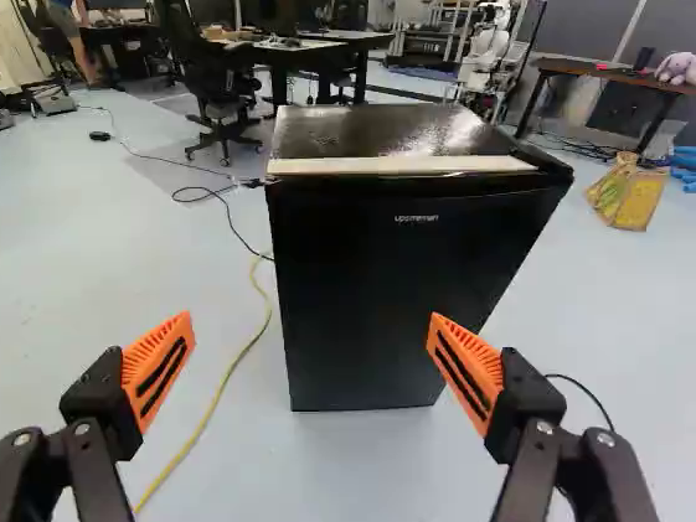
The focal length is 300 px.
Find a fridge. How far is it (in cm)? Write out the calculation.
Location: (398, 284)
Edges: (275, 259), (529, 253)
Span in pixels = √((529 − 275)² + (259 − 253)²) = 254 px
Real span ≈ 45.4 cm
Depth = focal length × real span / span in pixels = 300 × 45.4 / 254 = 53.6 cm
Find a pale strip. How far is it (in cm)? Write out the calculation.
Location: (398, 165)
Edges: (268, 164), (529, 164)
Span in pixels = 529 − 268 = 261 px
Real span ≈ 41.5 cm
Depth = focal length × real span / span in pixels = 300 × 41.5 / 261 = 47.7 cm
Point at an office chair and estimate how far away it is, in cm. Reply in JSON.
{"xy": [220, 66], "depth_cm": 183.5}
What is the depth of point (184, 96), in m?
4.113
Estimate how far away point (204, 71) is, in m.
1.903
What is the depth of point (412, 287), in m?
0.574
